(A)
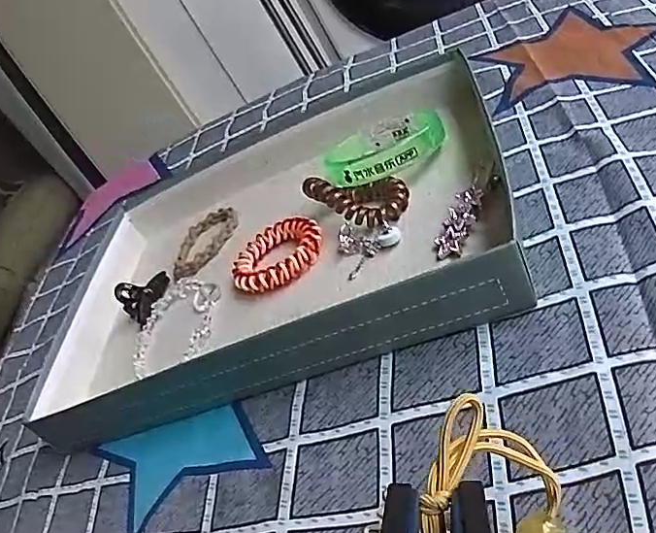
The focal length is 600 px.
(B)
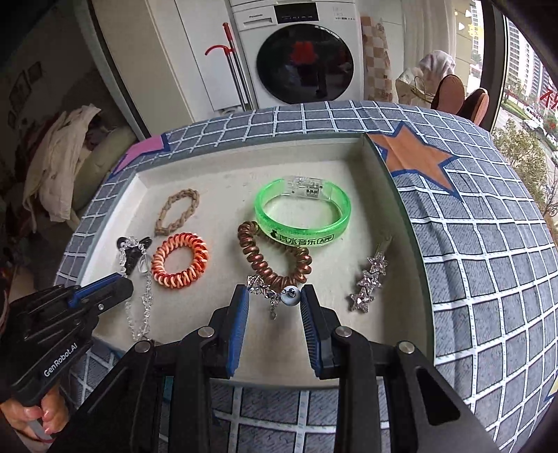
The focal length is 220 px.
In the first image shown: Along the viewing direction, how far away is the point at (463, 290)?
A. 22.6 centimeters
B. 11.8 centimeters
A
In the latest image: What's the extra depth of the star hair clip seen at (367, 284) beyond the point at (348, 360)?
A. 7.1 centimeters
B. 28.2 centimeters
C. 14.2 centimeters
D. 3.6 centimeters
A
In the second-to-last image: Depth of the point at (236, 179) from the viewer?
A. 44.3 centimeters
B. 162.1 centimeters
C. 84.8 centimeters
A
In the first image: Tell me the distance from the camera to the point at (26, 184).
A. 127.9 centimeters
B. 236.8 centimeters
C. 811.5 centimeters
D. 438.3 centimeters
A
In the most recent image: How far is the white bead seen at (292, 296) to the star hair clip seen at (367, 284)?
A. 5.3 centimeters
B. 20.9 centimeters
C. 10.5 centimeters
A
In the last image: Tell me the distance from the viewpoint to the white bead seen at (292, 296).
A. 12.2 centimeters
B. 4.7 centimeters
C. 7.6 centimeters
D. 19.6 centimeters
A
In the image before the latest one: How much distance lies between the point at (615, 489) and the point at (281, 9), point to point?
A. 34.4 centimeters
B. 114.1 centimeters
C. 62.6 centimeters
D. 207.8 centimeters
B
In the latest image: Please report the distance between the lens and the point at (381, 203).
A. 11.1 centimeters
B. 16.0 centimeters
B
